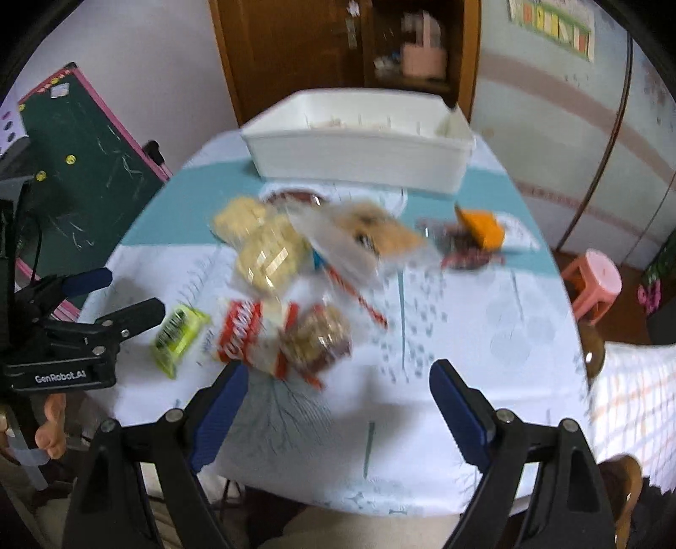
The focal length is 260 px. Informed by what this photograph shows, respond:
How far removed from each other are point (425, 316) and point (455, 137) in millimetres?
318

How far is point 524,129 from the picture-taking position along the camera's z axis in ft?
2.15

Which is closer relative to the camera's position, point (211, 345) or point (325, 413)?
point (325, 413)

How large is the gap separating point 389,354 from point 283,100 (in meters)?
1.68

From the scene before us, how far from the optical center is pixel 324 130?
267mm

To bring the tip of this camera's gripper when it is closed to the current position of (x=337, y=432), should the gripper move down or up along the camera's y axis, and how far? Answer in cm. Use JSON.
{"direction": "down", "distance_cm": 6.6}

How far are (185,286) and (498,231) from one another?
33.9 centimetres

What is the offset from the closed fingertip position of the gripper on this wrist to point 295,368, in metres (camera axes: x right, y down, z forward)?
(-0.034, 0.024, 0.062)

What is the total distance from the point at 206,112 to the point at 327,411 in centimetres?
160.4

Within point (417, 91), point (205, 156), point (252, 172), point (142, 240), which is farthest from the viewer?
point (417, 91)

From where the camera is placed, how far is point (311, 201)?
11.57 inches

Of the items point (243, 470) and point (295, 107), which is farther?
point (295, 107)

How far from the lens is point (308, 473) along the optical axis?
0.15 m

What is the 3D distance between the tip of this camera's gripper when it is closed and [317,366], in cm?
5.5

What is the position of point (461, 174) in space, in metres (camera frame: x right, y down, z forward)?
(0.152, -0.145, 0.271)

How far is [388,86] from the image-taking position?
0.80 m

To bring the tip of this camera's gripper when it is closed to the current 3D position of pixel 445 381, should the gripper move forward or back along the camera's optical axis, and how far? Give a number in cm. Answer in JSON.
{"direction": "back", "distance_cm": 3.3}

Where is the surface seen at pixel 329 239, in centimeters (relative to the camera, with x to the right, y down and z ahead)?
(-0.6, -3.7, 18.4)

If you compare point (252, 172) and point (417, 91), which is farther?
point (417, 91)

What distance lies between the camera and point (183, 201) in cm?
36.4

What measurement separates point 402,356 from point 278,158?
0.979 ft

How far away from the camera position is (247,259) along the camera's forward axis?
0.23 metres

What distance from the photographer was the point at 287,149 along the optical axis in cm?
30.3

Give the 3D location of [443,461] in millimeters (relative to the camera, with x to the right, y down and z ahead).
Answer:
(76, 124, 146)

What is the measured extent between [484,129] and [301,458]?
1.09m

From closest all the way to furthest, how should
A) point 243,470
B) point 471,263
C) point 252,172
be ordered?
point 243,470 < point 471,263 < point 252,172

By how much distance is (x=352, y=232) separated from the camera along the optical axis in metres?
0.18
